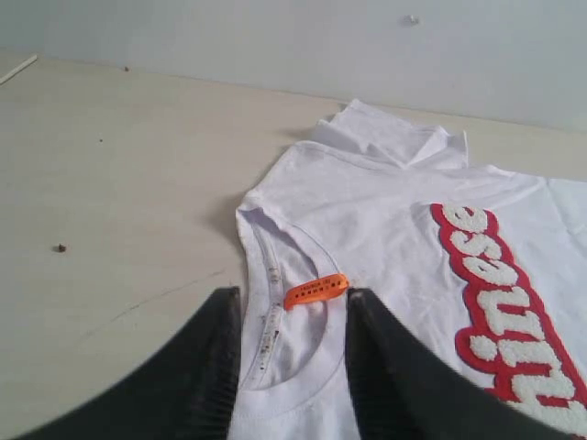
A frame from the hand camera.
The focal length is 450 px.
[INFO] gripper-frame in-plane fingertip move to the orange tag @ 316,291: Right 1.7 cm, then down 11.0 cm.
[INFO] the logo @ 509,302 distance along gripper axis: 21.6 cm.
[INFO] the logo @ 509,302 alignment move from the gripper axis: Right 17.5 cm, then down 13.6 cm.
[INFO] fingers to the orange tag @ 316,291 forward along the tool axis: 19.0 cm.
